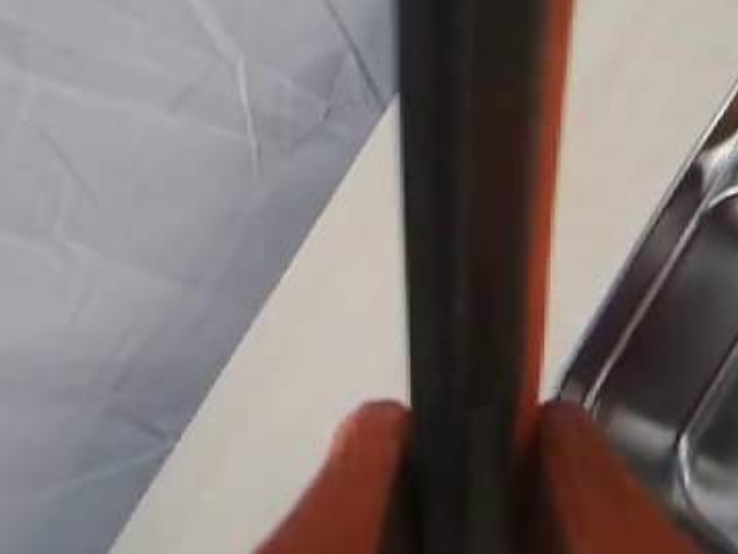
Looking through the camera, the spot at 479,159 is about 7.4 centimeters away.
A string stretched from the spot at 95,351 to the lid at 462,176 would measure 64.9 centimeters.
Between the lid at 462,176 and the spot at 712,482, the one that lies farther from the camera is the spot at 712,482.
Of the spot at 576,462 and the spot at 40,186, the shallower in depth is the spot at 576,462.
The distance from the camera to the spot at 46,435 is 70.9 centimeters.
